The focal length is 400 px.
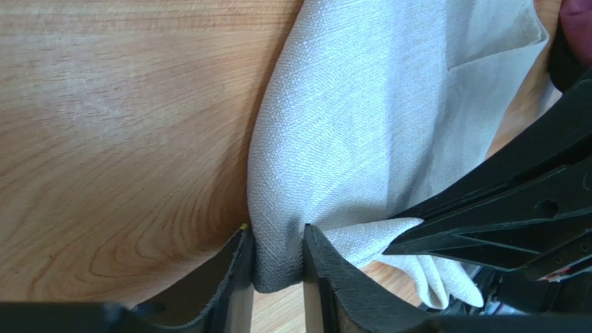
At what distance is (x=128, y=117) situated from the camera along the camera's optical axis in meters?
0.104

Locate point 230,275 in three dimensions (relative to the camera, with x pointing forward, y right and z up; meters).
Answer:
(0.092, -0.016, -0.026)

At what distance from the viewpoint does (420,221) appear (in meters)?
0.208

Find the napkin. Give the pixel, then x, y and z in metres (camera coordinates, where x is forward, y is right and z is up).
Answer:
[398, 80], at (0.196, 0.049, 0.042)

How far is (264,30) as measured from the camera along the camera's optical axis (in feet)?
0.432

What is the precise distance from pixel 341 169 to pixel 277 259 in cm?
5.0

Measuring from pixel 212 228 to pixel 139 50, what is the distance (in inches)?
2.53

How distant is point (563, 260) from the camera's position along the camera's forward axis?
20.1cm

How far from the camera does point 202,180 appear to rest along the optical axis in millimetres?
129

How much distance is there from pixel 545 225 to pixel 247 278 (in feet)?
0.519

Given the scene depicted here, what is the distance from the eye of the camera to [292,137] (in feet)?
0.467

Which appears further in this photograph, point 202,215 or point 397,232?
point 397,232

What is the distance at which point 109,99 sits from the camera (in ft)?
0.326

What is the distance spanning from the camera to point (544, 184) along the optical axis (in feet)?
0.588

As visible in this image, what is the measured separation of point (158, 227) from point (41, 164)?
0.131 ft

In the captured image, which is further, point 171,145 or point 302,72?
point 302,72

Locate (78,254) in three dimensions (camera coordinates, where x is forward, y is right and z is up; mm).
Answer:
(103, -59, -24)

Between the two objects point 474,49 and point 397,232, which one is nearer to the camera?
point 397,232
